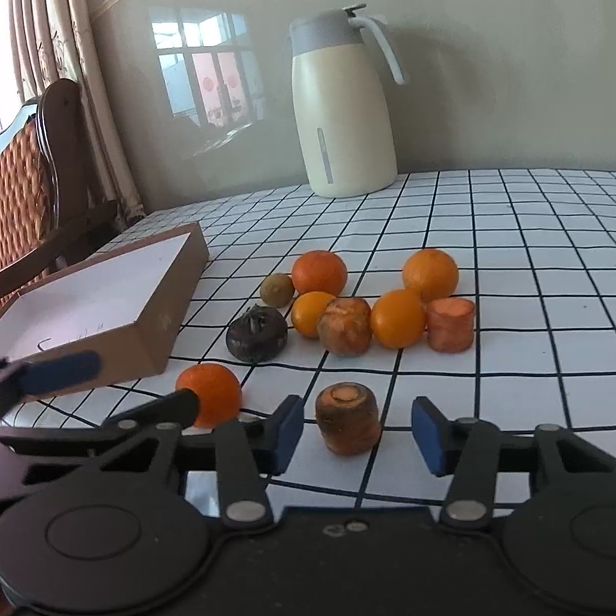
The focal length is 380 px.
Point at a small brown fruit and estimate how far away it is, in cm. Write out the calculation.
Position in the image: (276, 290)
Opposite edges: (271, 274), (281, 308)
Size in the image = sqrt((281 - 271)^2 + (308 - 274)^2) = 35 px
Physical size ≈ 2.8 cm
Depth = focal length * physical size / size in the image = 380 * 2.8 / 35 = 30.4 cm
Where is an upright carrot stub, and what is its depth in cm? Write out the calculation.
Position in the image: (348, 419)
Opposite edges: (340, 382), (356, 455)
Size in the image = sqrt((356 - 340)^2 + (455 - 382)^2) = 75 px
Physical size ≈ 3.5 cm
Depth = focal length * physical size / size in the image = 380 * 3.5 / 75 = 17.7 cm
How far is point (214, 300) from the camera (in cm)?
32.9
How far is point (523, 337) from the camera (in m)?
0.217
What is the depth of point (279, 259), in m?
0.376
